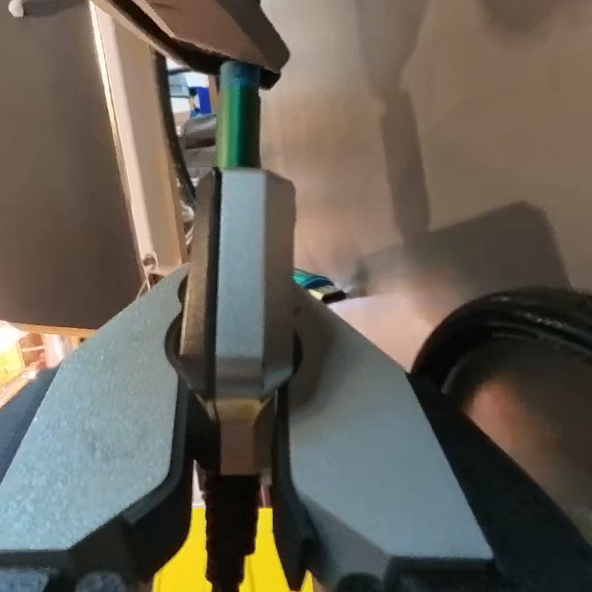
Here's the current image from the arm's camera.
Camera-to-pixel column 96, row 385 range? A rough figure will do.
9 cm.
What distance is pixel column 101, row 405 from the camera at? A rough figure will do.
8 cm.
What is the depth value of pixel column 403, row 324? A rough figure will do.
14 cm.
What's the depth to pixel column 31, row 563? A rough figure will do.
6 cm.
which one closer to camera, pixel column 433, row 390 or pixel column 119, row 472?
Pixel column 119, row 472.
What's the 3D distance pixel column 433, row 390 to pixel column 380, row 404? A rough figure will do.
1 cm.
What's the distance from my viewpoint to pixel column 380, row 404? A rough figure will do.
9 cm.
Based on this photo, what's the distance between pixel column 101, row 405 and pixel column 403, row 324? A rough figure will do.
8 cm.
